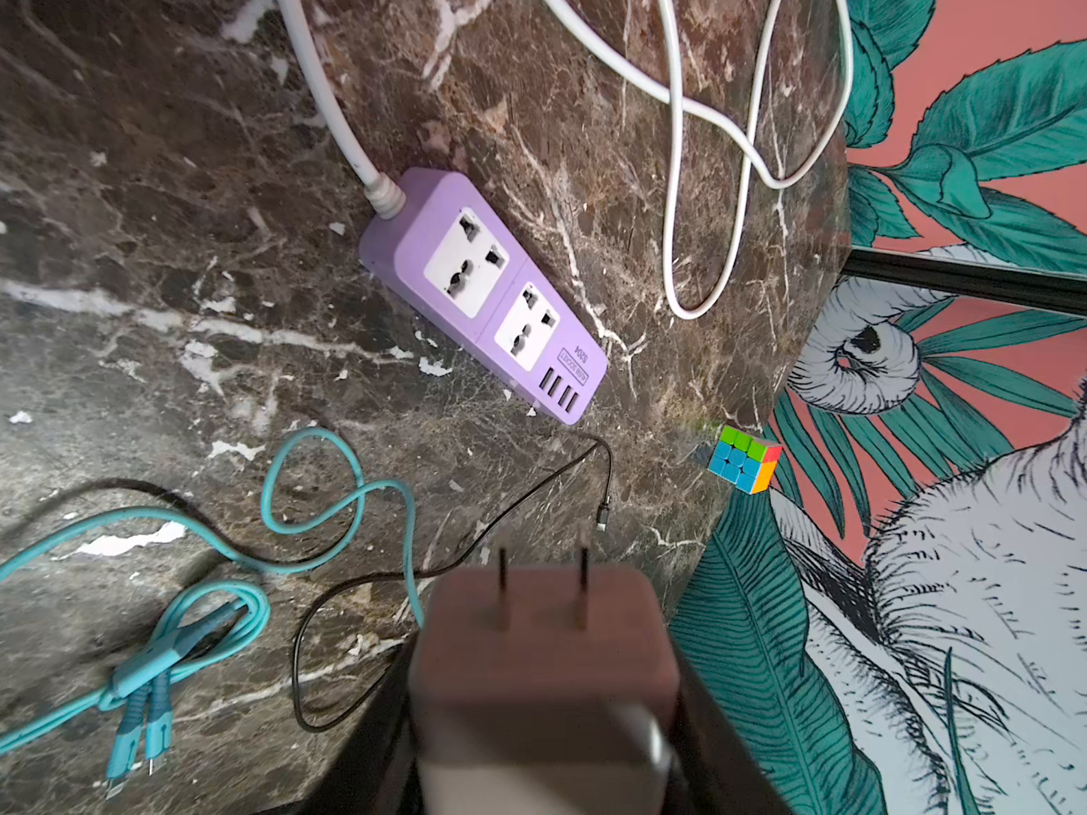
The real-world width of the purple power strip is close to fifty-two millimetres.
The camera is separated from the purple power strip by one hundred ninety-three millimetres.
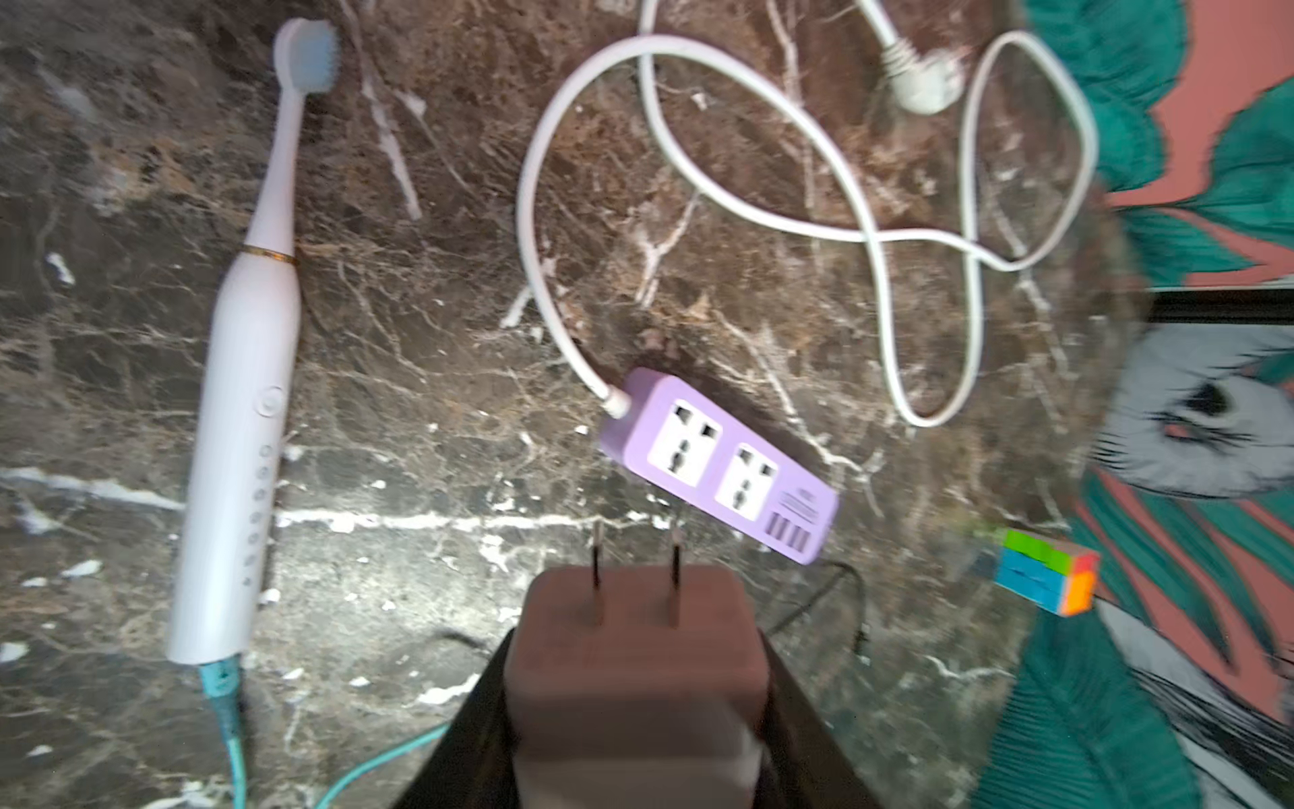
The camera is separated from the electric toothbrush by one hundred fifty-five millimetres.
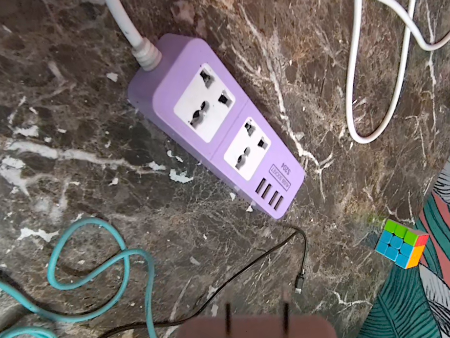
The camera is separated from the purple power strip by one hundred ninety-two millimetres.
